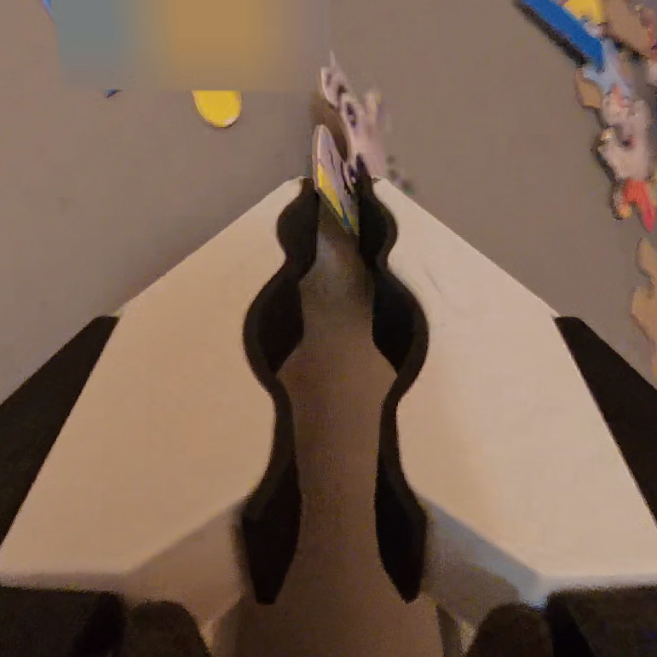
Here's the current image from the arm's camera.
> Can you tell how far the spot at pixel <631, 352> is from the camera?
27.8 cm
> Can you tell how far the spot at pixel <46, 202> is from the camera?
12.8 cm
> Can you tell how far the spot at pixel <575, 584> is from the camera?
6.6 cm
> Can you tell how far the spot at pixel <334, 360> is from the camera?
17.2 cm
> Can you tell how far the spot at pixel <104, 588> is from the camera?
6.7 cm
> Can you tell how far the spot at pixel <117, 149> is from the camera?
13.9 cm
